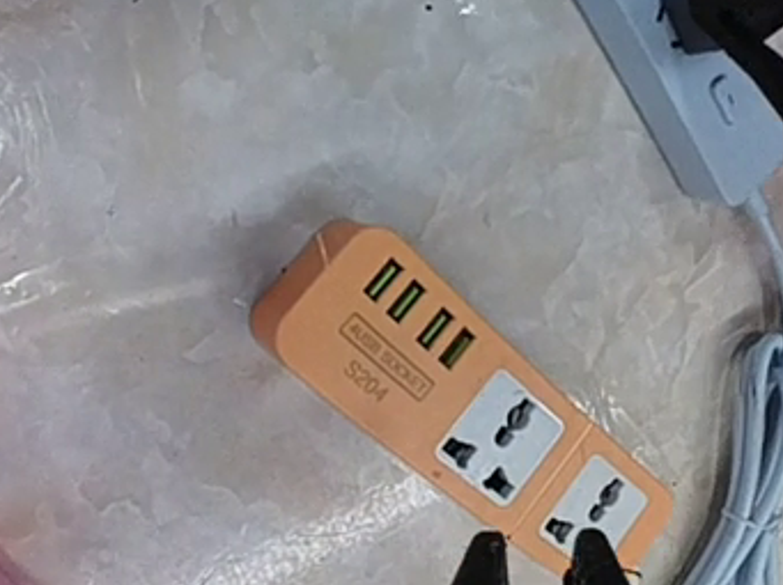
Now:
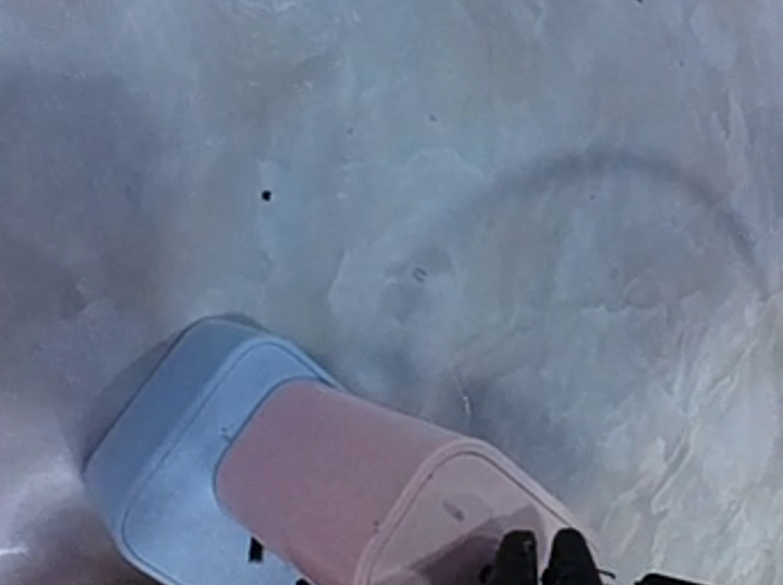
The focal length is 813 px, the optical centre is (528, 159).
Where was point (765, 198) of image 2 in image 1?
hidden
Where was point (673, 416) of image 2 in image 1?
[701, 230]
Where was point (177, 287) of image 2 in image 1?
[370, 66]
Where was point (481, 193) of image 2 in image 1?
[552, 43]
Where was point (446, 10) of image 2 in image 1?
out of view
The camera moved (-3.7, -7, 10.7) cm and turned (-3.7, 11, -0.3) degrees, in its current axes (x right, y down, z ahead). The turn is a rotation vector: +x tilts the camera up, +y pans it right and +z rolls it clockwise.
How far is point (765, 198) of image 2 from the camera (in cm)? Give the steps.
Same point in image 1: hidden, so can't triangulate
Depth by eye: about 26.9 cm
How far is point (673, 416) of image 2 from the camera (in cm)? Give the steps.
Same point in image 1: (701, 230)
Lens distortion: too large to triangulate
Depth by eye: about 23.5 cm
